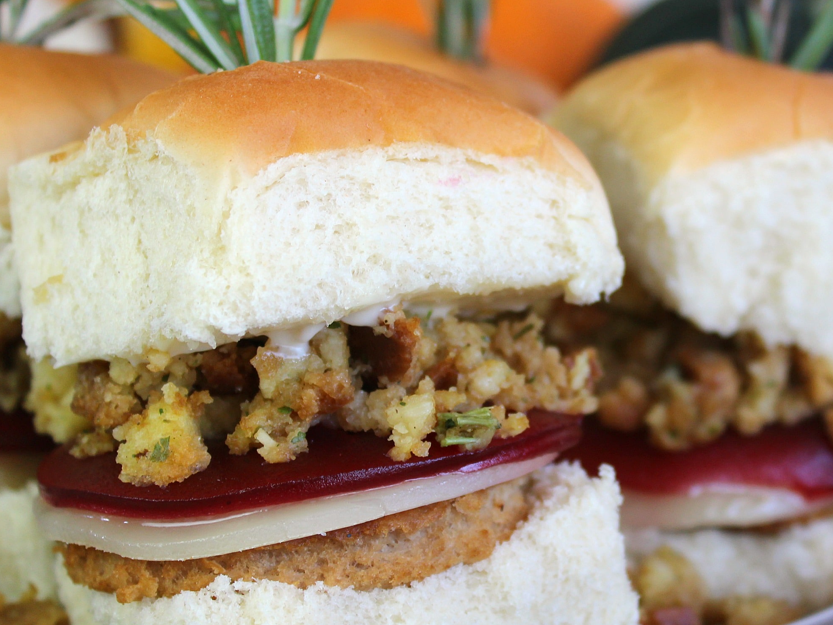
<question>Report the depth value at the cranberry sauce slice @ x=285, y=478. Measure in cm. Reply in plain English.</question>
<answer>Seen from the camera, the cranberry sauce slice @ x=285, y=478 lies at a depth of 17.4 cm.</answer>
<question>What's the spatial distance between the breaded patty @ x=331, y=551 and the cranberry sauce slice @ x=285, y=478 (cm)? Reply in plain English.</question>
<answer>The direct distance between the breaded patty @ x=331, y=551 and the cranberry sauce slice @ x=285, y=478 works out to 1.1 cm.</answer>
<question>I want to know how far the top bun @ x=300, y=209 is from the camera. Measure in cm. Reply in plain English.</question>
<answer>In camera coordinates, the top bun @ x=300, y=209 has a depth of 17.0 cm.</answer>
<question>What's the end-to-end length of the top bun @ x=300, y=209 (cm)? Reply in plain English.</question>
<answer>The overall length of the top bun @ x=300, y=209 works out to 6.3 cm.</answer>
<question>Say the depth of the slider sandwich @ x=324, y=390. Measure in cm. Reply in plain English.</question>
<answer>From the viewpoint of this photo, the slider sandwich @ x=324, y=390 is 17.8 cm away.</answer>
